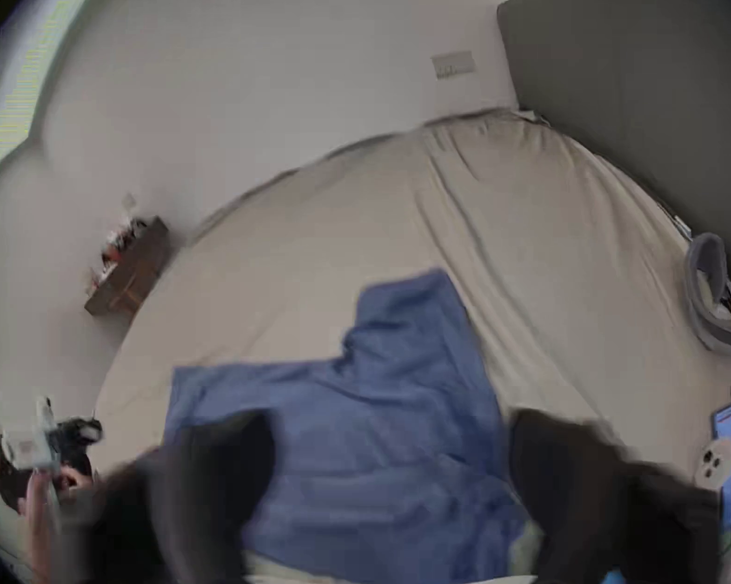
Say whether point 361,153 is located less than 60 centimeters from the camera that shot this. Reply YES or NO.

NO

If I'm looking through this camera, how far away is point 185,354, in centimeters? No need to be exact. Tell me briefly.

Point 185,354 lies at roughly 59 centimeters from the camera.

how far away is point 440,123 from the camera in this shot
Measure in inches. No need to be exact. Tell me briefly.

The range from the camera to point 440,123 is 40 inches.

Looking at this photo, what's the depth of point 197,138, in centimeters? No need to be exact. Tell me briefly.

The range from the camera to point 197,138 is 111 centimeters.

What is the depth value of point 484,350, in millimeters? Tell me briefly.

The depth of point 484,350 is 316 millimeters.

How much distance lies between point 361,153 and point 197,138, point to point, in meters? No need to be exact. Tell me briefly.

The distance separating point 361,153 and point 197,138 is roughly 0.94 meters.

